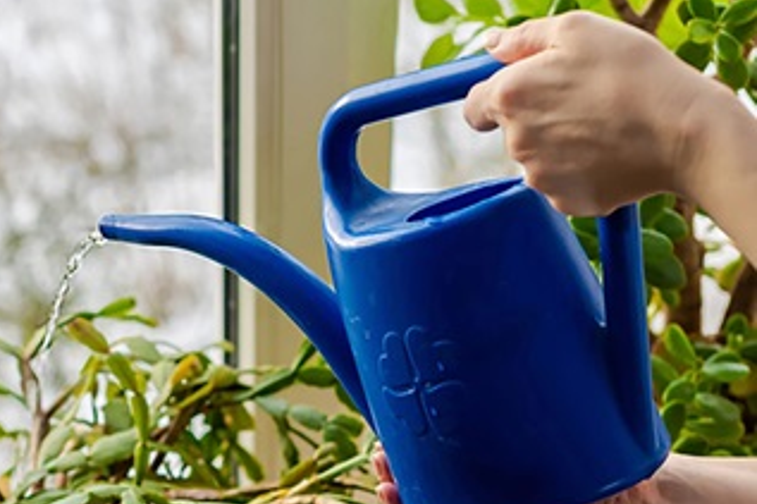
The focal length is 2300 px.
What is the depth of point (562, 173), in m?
0.897
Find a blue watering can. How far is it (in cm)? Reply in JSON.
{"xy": [462, 323], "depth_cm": 91.5}
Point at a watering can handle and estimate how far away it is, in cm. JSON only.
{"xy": [610, 225], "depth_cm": 92.4}
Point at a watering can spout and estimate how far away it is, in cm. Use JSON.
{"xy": [261, 275], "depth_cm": 98.0}
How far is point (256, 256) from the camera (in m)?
0.978
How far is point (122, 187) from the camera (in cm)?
152.1
